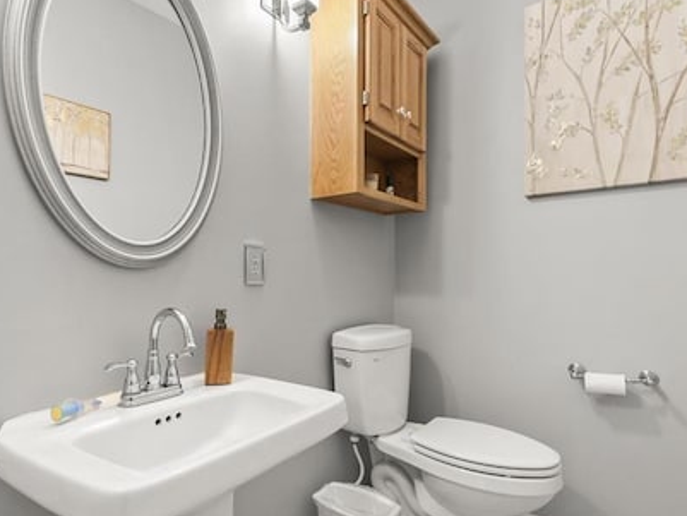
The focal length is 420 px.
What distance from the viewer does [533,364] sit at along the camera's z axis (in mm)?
1762

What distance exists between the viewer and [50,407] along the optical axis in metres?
0.76

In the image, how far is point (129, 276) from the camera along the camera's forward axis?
918mm

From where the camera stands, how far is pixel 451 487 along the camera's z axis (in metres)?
1.33

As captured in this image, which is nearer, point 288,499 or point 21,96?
point 21,96

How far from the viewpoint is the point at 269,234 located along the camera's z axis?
133cm

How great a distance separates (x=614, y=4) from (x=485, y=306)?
1.17 meters

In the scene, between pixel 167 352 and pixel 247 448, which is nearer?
pixel 247 448

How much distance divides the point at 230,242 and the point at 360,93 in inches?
26.9

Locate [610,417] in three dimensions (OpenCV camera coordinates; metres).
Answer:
(0.95, 0.59, 1.63)

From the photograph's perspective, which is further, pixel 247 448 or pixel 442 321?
pixel 442 321

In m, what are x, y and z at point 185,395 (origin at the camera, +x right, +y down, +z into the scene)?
(-0.37, 0.32, 0.92)

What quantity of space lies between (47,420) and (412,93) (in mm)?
1651

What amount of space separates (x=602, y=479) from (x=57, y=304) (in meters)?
1.89

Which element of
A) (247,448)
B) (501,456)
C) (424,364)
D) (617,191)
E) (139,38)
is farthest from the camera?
(424,364)

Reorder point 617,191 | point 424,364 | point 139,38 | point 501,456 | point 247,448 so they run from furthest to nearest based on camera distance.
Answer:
point 424,364
point 617,191
point 501,456
point 139,38
point 247,448

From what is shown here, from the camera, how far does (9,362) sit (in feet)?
2.29

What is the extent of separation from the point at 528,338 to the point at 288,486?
1.10 metres

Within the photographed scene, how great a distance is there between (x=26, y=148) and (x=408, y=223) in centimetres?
158

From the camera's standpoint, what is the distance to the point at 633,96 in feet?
5.34

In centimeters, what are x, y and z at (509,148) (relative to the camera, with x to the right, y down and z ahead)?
(66, -44, 185)

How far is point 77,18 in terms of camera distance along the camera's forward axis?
86 cm

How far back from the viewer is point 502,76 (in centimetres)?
188
